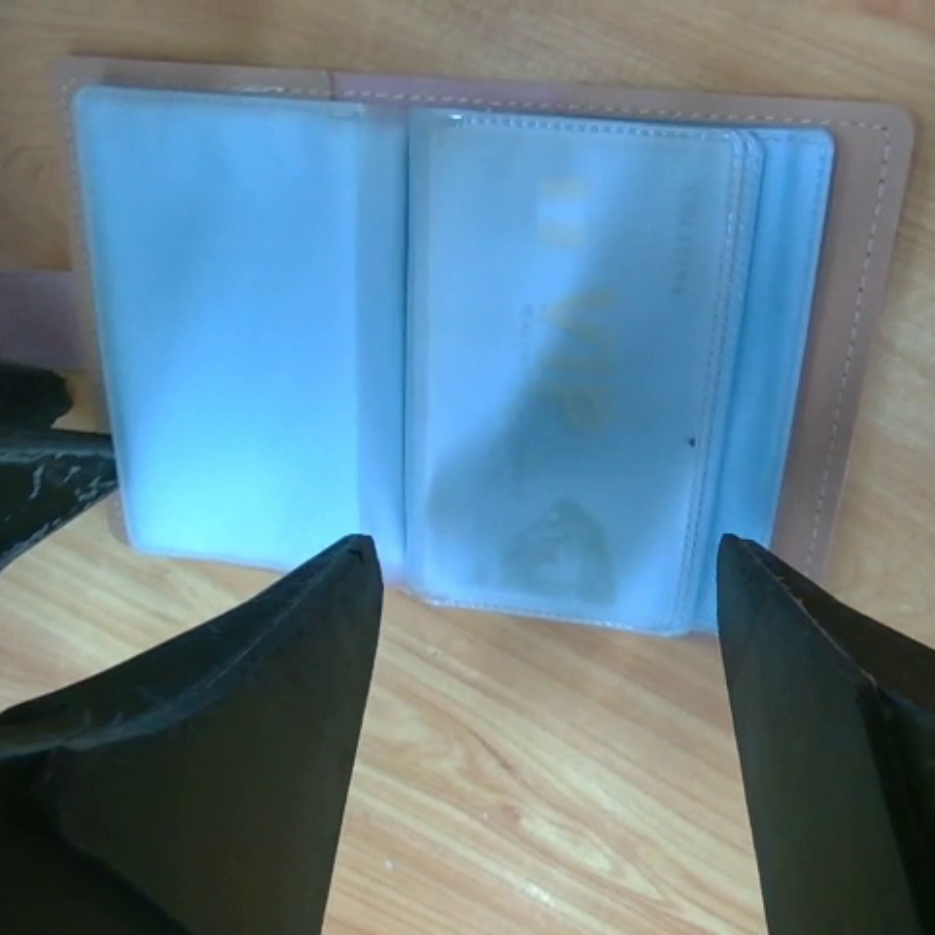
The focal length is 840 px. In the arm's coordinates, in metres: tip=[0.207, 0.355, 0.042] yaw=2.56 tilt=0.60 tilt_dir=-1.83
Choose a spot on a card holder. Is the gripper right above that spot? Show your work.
Card holder: pixel (454, 300)
Going straight down, the gripper lands at: (536, 526)
Offset right in the image ≈ -0.014 m
Offset up in the image ≈ 0.043 m
Image right, in the arm's axes = (cos(yaw), sin(yaw)) = (cos(2.56), sin(2.56)) = (-0.836, 0.549)
Image up, in the arm's axes = (-sin(yaw), cos(yaw)) = (-0.549, -0.836)
Move = offset right · image right + offset up · image up = -0.014 · (-0.836, 0.549) + 0.043 · (-0.549, -0.836) = (-0.012, -0.044) m
Target = tip + move = (0.207, 0.355) + (-0.012, -0.044) = (0.195, 0.311) m
Length of the move = √((-0.012)² + (-0.044)²) = 0.046 m
Lined up (within 0.02 m)? 0.046 ≥ 0.02, so no
